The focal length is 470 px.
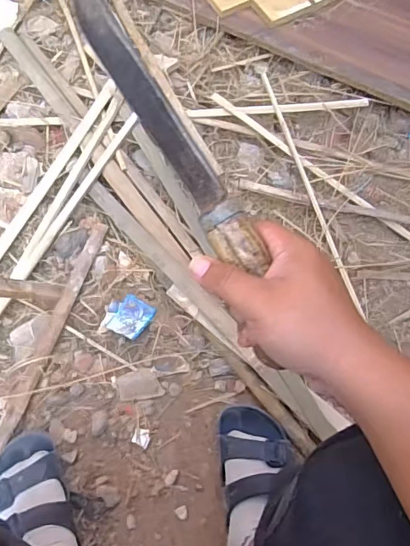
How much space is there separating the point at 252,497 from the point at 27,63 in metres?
0.89

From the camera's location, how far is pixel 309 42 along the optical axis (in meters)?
0.95

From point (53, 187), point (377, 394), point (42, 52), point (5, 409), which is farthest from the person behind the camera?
point (42, 52)

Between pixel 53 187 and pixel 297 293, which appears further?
pixel 53 187

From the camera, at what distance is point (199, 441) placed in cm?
75.6

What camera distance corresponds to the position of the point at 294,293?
29.3 cm

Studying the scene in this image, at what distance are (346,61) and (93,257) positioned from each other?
62.3 cm

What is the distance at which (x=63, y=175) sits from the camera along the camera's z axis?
86.9 cm

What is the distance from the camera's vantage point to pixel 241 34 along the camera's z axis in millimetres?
986

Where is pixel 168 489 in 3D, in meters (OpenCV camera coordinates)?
(-0.057, 0.333, 0.722)

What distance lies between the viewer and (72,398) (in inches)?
30.42

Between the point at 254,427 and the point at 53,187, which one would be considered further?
the point at 53,187

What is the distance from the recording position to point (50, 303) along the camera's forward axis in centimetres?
82.0

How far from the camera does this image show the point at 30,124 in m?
0.92

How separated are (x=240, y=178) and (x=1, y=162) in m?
0.45

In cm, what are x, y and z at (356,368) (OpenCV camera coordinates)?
(8.9, 5.7, 28.1)

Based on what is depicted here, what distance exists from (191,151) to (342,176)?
2.114ft

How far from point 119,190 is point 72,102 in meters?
0.22

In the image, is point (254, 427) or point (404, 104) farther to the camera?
point (404, 104)

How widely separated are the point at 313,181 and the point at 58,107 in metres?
0.51

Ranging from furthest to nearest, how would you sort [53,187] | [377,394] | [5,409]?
[53,187] → [5,409] → [377,394]

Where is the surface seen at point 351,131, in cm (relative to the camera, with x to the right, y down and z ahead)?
(28.6, -27.7, 93.9)

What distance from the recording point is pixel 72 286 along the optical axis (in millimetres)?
812
